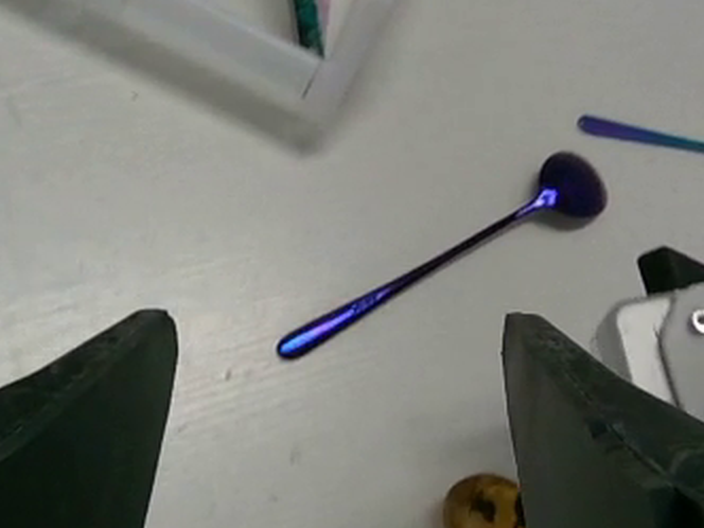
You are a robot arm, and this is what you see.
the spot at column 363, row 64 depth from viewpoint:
17.1 in.
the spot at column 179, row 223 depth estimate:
14.8 in.
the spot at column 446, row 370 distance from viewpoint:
15.4 in.
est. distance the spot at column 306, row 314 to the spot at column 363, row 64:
5.5 in.
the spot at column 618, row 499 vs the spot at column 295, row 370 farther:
The spot at column 295, row 370.
